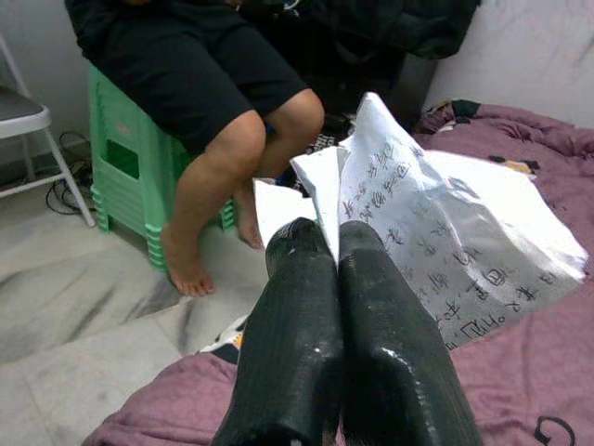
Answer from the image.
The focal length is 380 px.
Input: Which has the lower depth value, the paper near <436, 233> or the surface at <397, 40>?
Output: the paper near <436, 233>
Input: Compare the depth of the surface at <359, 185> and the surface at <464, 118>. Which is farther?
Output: the surface at <464, 118>
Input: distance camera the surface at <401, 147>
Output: 10.3 centimetres
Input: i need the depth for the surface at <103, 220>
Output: 119.4 centimetres
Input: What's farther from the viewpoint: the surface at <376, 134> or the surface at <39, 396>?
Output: the surface at <39, 396>
